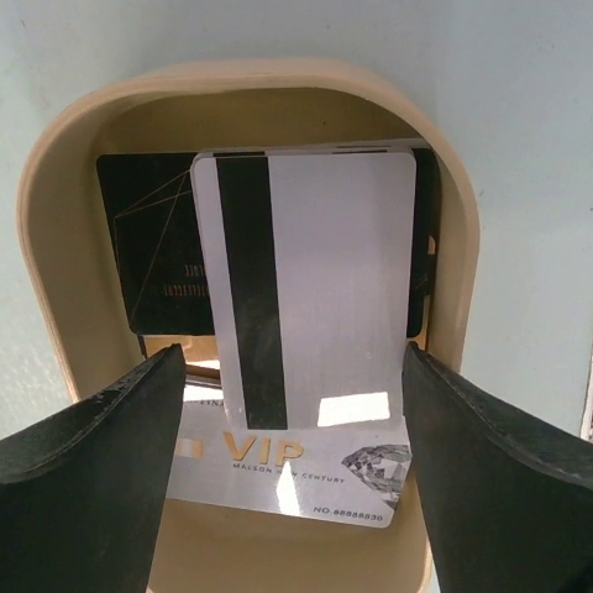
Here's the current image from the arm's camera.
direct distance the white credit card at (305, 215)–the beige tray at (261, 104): 1.3 in
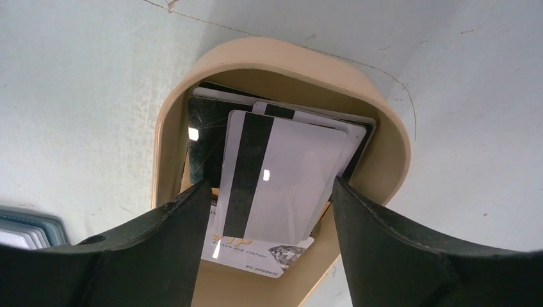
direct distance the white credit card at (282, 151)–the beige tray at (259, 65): 2.1 in
